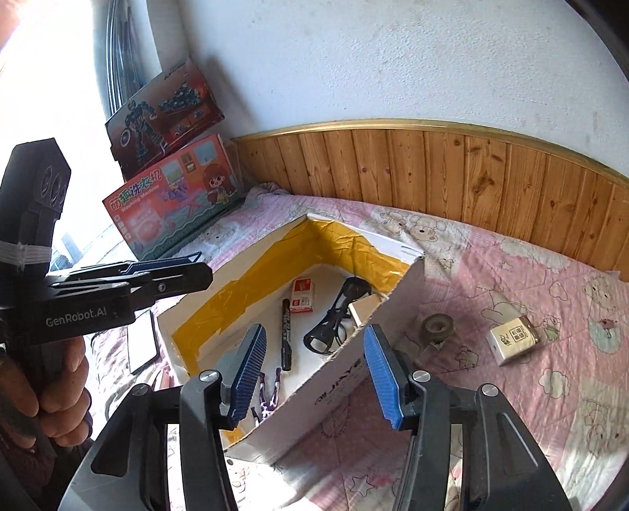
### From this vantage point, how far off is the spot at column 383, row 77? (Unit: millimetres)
403mm, roughly.

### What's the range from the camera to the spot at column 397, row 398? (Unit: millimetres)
It's roughly 65mm from the lens.

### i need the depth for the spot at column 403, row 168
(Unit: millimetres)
I'd estimate 508mm.

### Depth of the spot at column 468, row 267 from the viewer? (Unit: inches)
14.8in from the camera.

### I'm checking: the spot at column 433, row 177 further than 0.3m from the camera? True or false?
true

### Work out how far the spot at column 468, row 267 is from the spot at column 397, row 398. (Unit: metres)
Looks like 0.399m.

